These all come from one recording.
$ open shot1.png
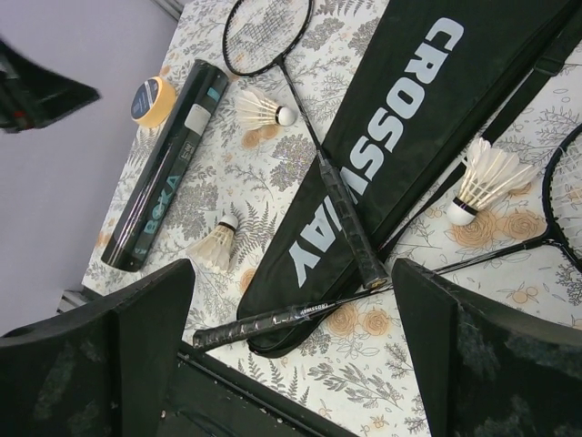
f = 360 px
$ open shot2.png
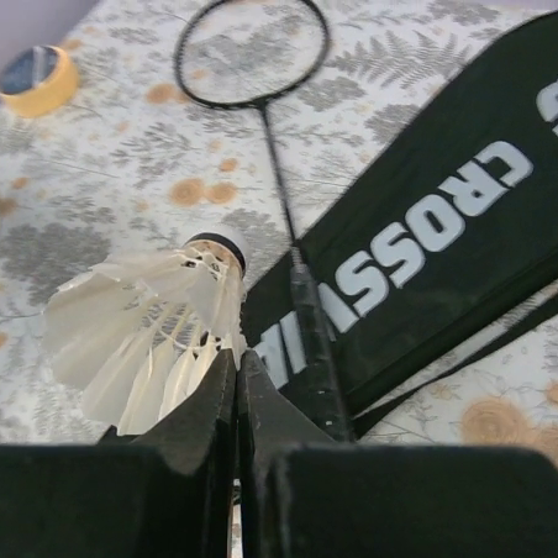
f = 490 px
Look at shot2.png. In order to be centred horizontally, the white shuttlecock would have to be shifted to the right.
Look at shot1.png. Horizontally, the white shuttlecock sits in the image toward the right.
